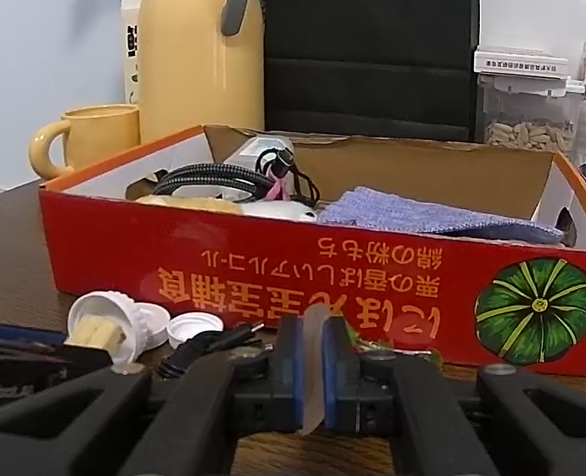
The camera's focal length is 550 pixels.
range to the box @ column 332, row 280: 0.27 meters
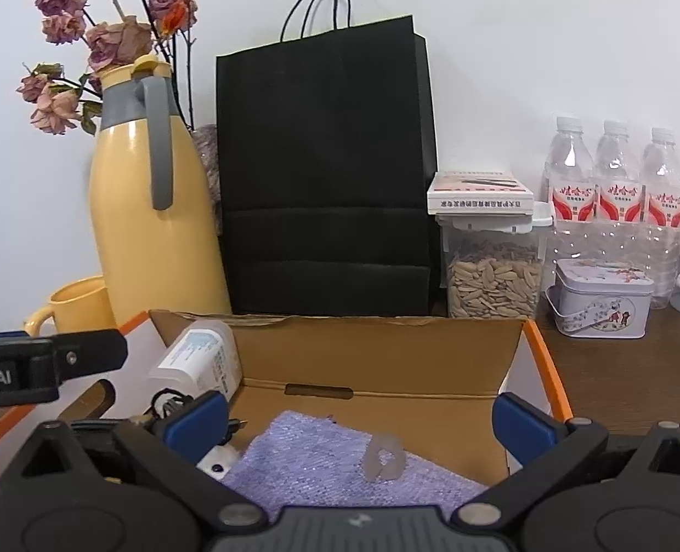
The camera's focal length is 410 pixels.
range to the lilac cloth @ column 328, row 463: 0.18 meters
